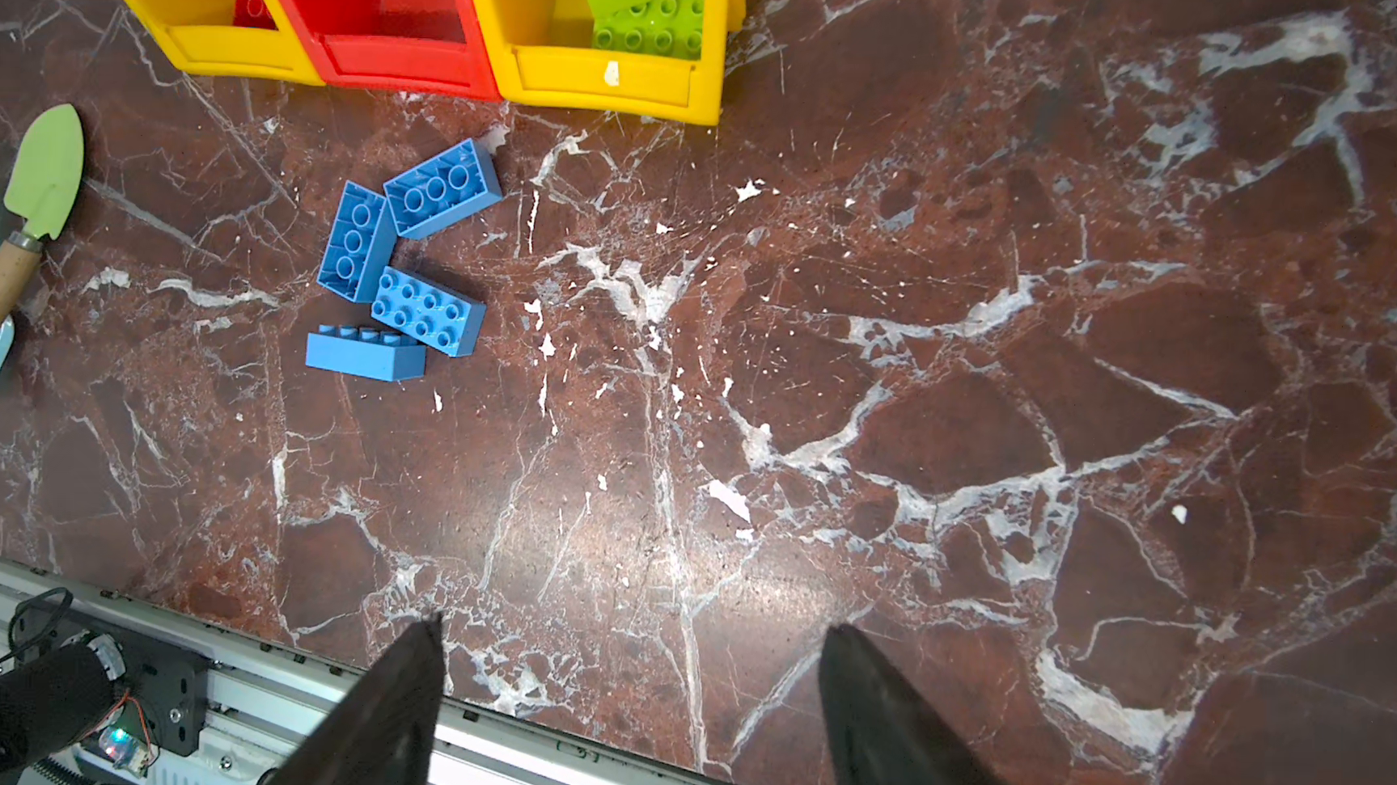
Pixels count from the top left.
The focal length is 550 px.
If only the right half of the picture were blacked out, would the blue brick near (361, 246) be mostly blacked out too? no
Would the blue brick near (361, 246) appear on the right or left if this photo were shown mirrored? right
If the blue lego near (420, 306) were pushed directly away from the centre of the photo, which way would it move in the image, right or left? left
